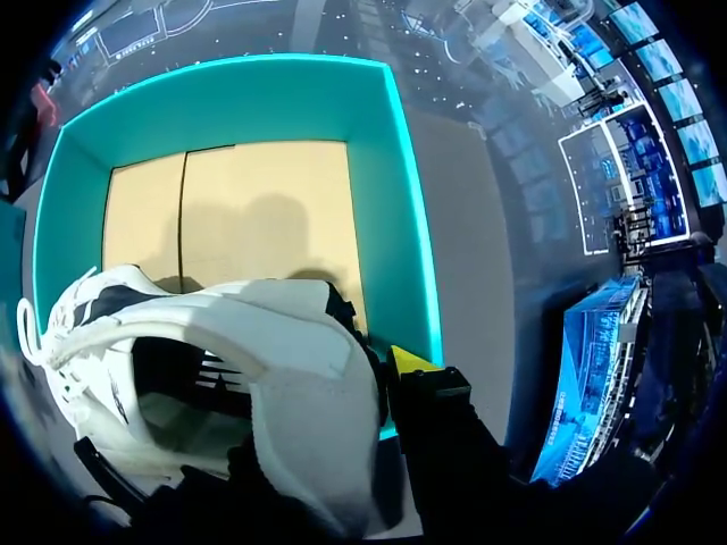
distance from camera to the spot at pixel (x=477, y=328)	33.5 centimeters.
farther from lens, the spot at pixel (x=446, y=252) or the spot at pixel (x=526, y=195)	The spot at pixel (x=526, y=195).
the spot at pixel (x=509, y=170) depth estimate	40.7 centimeters.
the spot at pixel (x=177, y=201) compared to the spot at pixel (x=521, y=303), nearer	The spot at pixel (x=177, y=201).
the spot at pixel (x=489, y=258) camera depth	35.6 centimeters.
